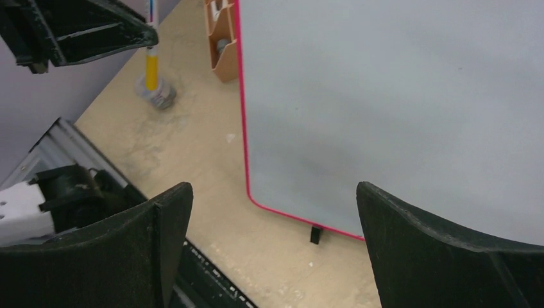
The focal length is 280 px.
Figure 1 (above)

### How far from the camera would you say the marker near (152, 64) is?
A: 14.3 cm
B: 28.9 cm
B: 28.9 cm

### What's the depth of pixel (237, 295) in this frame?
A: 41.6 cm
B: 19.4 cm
A: 41.6 cm

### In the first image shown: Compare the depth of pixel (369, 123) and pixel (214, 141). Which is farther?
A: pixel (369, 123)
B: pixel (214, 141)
B: pixel (214, 141)

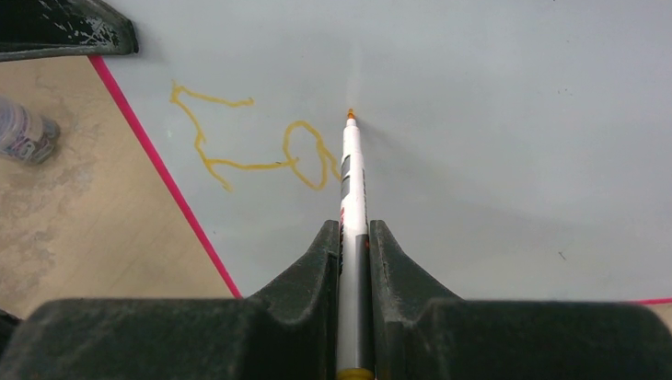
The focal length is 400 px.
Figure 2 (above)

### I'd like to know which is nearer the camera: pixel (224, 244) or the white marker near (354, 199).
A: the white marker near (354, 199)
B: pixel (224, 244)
A: the white marker near (354, 199)

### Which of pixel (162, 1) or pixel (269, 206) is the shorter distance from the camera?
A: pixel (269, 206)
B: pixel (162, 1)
B: pixel (162, 1)

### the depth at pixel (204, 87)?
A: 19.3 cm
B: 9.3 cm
A: 19.3 cm

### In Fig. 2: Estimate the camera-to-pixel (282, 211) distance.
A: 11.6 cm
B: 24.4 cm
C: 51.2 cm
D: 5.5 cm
B: 24.4 cm

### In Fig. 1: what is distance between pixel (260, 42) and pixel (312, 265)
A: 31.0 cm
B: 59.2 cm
A: 31.0 cm

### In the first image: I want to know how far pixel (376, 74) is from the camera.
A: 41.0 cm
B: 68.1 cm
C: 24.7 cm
C: 24.7 cm

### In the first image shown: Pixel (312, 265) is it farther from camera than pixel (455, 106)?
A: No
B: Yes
B: Yes

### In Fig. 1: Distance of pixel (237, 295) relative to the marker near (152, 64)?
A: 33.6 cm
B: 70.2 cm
A: 33.6 cm

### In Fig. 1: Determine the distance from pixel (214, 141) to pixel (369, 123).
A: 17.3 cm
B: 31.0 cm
B: 31.0 cm

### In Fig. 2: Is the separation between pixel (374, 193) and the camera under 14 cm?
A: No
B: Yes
A: No

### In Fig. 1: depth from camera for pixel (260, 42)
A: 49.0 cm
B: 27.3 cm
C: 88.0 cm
B: 27.3 cm

